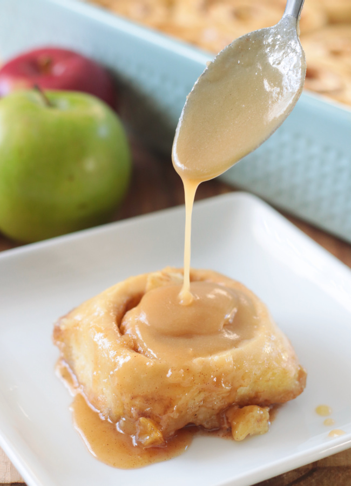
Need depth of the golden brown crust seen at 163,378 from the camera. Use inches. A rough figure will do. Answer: ~12 inches
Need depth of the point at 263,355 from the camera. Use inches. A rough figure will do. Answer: ~12 inches
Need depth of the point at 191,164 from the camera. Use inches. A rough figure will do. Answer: ~12 inches
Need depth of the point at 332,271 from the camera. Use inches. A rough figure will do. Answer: ~14 inches
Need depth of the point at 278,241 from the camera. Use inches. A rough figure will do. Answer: ~15 inches
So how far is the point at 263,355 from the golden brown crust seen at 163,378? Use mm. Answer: ~38 millimetres
